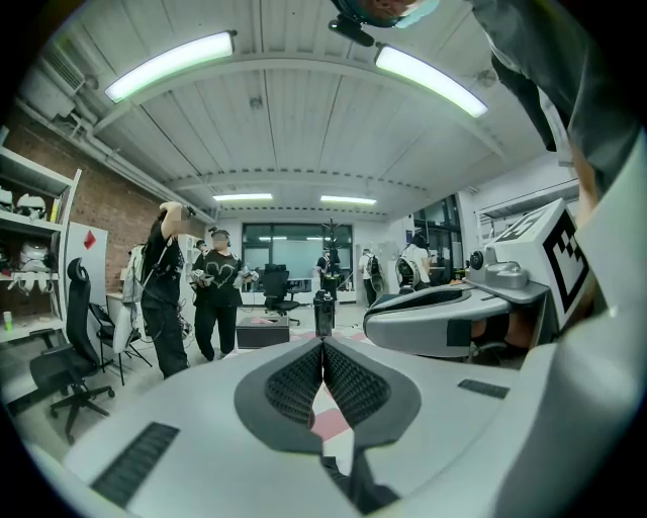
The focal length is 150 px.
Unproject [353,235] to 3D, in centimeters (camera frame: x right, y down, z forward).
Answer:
(98.3, -77.9, 482.9)

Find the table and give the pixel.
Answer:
(114,304)

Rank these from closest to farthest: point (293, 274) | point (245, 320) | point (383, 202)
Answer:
1. point (245, 320)
2. point (383, 202)
3. point (293, 274)

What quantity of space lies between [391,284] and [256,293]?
398.2 cm

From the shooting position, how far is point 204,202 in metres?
3.377

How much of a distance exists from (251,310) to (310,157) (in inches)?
159.58

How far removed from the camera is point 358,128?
5.434 feet

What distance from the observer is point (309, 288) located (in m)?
4.564

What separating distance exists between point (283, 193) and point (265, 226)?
1433 millimetres

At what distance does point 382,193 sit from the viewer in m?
3.455

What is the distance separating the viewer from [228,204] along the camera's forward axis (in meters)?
3.758

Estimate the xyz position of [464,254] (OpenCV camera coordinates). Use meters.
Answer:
(6.495, -0.226, 5.527)

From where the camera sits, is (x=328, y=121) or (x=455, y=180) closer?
(x=328, y=121)

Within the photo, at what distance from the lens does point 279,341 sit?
1.732ft

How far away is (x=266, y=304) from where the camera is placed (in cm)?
270.1

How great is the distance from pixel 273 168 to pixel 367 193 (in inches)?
88.20

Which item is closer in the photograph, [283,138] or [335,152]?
[283,138]

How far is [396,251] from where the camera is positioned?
4.552 m
